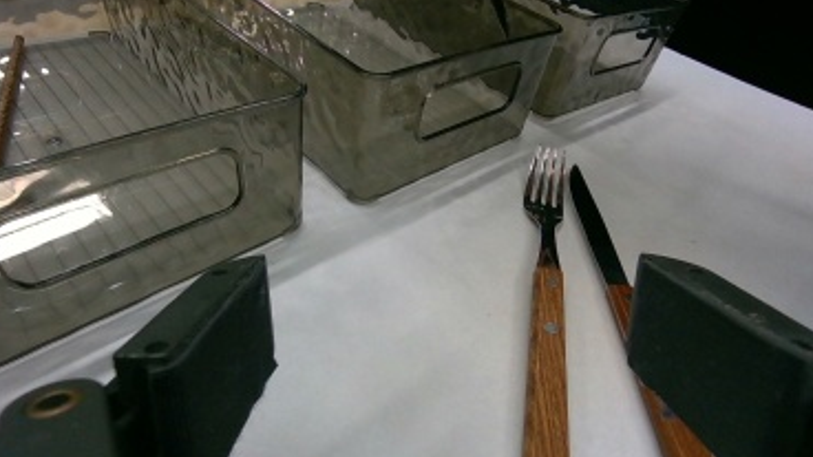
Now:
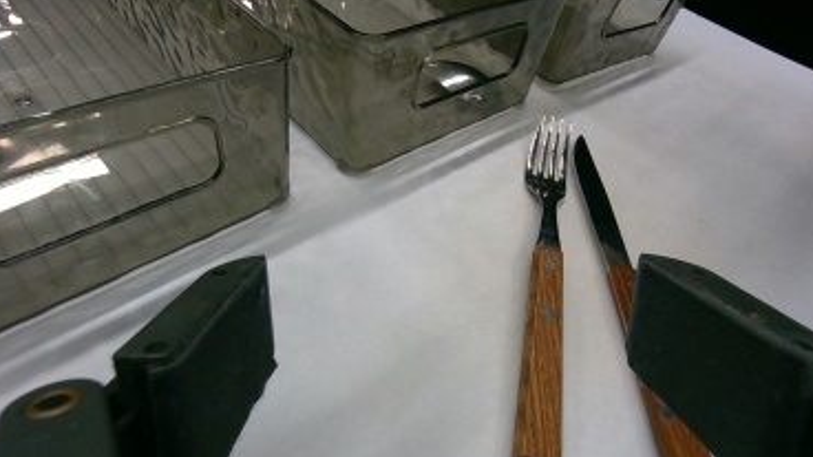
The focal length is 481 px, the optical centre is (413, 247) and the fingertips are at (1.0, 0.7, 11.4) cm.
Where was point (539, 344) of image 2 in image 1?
[543, 356]
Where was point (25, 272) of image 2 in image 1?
[56, 294]
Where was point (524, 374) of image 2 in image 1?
[530, 385]
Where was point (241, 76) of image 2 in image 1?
[259, 112]
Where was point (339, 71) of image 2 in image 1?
[347, 108]
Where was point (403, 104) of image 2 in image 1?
[407, 138]
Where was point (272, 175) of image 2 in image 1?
[286, 205]
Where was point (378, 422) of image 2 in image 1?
[390, 433]
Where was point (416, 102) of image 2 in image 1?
[419, 135]
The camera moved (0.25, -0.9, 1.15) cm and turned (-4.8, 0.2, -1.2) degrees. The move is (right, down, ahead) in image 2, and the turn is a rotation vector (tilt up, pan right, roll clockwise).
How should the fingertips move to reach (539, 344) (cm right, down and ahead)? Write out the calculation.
Same point in image 1: (543, 356)
Lens distortion: small
Corrected for the turn = (543, 356) rotated by (4.8, -0.2, 1.2) degrees = (537, 317)
Parallax in y = 317 − 344 = -27 px
Pixels from centre = 317 − 247 = 70 px
Depth = (focal length × move down − pixels from centre × move ahead) / parallax = (481 × (-0.9) − 70 × 1.15) / (-27) = (-432.9 − 80.5) / (-27) = -513.4 / (-27) = 19.0 cm
Right of the camera = (x − centre x) × depth / focal length = (539 − 413) × 19.0 / 481 = 5.0 cm
Down from the camera = (y − centre y) × depth / focal length = (344 − 247) × 19.0 / 481 = 3.8 cm
Offset = (right, down, depth) − fingertips = (5.0, 3.8, 19.0) − (1.0, 0.7, 11.4) = (4.0, 3.1, 7.6) cm
Between the fingers? no
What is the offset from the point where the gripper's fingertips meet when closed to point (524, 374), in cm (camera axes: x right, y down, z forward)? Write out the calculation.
Same point in image 1: (530, 385)
Lens distortion: small
Corrected for the turn = (530, 385) rotated by (4.8, -0.2, 1.2) degrees = (523, 345)
Parallax in y = 345 − 374 = -29 px
Pixels from centre = 345 − 247 = 98 px
Depth = (focal length × move down − pixels from centre × move ahead) / parallax = (481 × (-0.9) − 98 × 1.15) / (-29) = (-432.9 − 112.7) / (-29) = -545.6 / (-29) = 18.8 cm
Right of the camera = (x − centre x) × depth / focal length = (524 − 413) × 18.8 / 481 = 4.3 cm
Down from the camera = (y − centre y) × depth / focal length = (374 − 247) × 18.8 / 481 = 5.0 cm
Offset = (right, down, depth) − fingertips = (4.3, 5.0, 18.8) − (1.0, 0.7, 11.4) = (3.3, 4.3, 7.4) cm
Between the fingers? no
